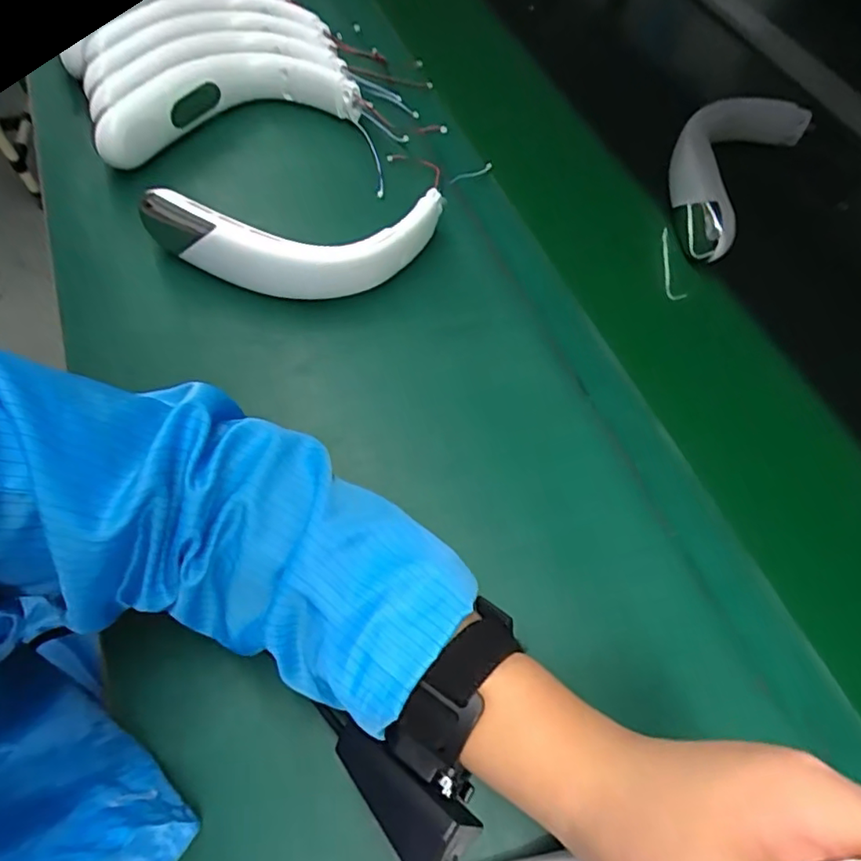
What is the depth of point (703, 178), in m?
0.511
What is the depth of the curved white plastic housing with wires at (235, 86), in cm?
57.5
